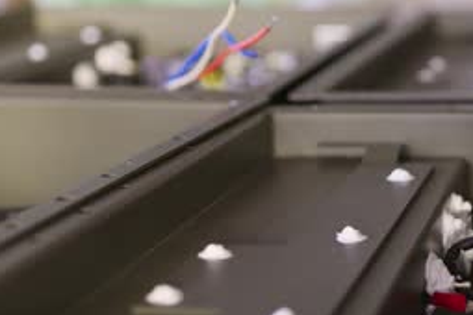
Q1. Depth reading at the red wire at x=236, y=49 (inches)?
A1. 39.4

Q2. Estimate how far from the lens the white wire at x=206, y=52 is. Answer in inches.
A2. 41.0

